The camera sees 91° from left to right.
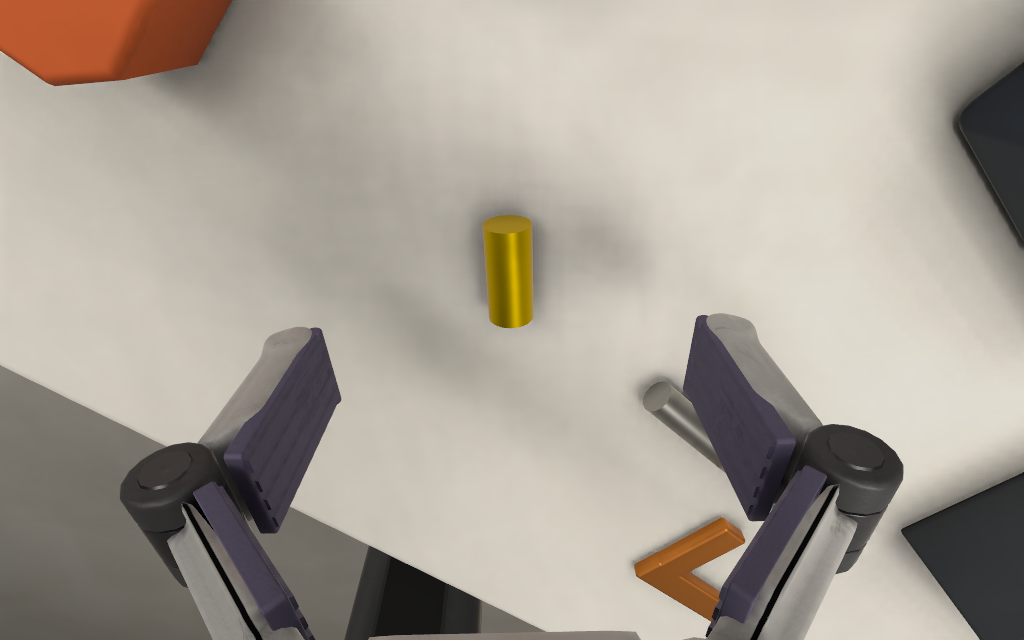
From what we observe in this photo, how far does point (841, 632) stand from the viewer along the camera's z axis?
1.044ft

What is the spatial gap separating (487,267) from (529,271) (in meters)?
0.01

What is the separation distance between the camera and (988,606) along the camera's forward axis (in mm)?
219

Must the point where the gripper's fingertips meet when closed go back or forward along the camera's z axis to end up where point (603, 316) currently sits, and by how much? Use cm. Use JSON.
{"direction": "forward", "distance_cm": 5.4}

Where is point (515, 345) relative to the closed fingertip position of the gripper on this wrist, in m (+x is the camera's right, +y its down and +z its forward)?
(0.002, 0.000, 0.061)

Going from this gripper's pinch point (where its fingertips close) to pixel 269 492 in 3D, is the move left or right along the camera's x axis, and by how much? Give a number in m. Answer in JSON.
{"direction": "left", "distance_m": 0.049}

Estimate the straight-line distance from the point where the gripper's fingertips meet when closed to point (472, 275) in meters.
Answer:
0.05

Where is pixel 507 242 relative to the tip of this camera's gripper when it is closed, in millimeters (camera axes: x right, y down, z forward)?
(-1, -34, 20)

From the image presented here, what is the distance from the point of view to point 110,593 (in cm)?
182.8

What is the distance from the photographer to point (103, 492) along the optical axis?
5.015 ft

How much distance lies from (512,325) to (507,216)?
0.121 ft

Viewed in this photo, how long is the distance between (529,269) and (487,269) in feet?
0.05

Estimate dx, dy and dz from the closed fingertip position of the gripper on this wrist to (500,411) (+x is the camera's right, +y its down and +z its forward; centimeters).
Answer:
(-0.4, 2.9, 8.0)

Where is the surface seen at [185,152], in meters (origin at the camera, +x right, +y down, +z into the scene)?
(-0.102, -0.052, 0.157)

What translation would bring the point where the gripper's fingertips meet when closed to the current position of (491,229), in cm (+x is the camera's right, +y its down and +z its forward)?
(-0.6, -3.9, 2.2)

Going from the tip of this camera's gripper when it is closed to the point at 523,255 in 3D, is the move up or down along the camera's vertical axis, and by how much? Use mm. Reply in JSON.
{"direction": "up", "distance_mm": 31}

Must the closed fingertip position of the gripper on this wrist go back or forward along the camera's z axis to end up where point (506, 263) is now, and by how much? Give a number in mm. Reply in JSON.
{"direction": "forward", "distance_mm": 24}

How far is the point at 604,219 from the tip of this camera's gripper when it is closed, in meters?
0.06

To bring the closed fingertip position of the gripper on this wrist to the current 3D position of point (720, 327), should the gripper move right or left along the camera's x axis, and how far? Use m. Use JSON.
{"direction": "right", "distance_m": 0.051}

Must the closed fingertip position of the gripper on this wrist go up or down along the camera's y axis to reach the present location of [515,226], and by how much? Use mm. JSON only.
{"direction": "up", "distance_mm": 40}
